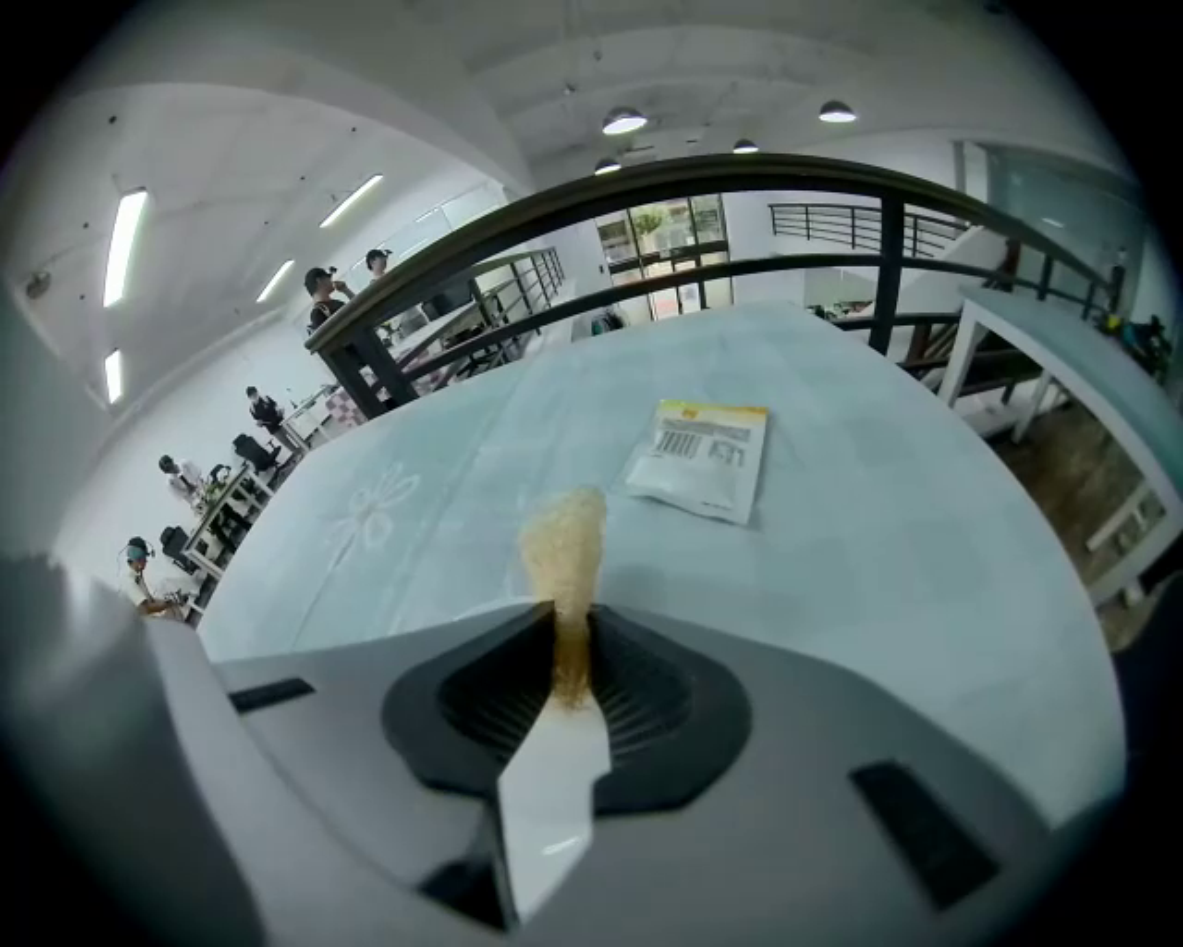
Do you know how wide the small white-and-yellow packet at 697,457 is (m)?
0.087 metres
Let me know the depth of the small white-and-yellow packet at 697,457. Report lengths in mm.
188 millimetres
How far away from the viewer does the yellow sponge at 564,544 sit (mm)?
103 millimetres
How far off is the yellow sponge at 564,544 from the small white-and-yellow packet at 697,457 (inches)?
5.1 inches
